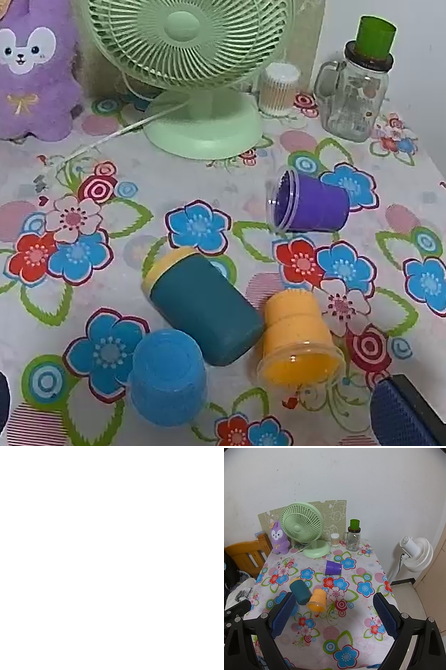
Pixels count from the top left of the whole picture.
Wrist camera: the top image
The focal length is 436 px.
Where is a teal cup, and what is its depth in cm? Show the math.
Position in the image: (203, 305)
Opposite edges: (157, 260), (248, 350)
Size in pixels = √((248 - 157)² + (350 - 260)²) = 128 px
Physical size ≈ 11.7 cm
Depth = focal length × physical size / size in pixels = 436 × 11.7 / 128 = 39.9 cm
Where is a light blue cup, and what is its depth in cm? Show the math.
Position in the image: (167, 385)
Opposite edges: (129, 377), (206, 377)
Size in pixels = 206 - 129 = 77 px
Physical size ≈ 5.9 cm
Depth = focal length × physical size / size in pixels = 436 × 5.9 / 77 = 33.4 cm
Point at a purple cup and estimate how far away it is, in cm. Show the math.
Position in the image: (311, 205)
Opposite edges: (302, 232), (320, 180)
Size in pixels = √((320 - 302)² + (232 - 180)²) = 55 px
Physical size ≈ 6.3 cm
Depth = focal length × physical size / size in pixels = 436 × 6.3 / 55 = 49.9 cm
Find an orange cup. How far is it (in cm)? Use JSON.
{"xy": [298, 335], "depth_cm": 35.0}
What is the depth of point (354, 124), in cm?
59.8
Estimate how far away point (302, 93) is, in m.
0.705
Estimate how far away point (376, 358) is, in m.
0.406
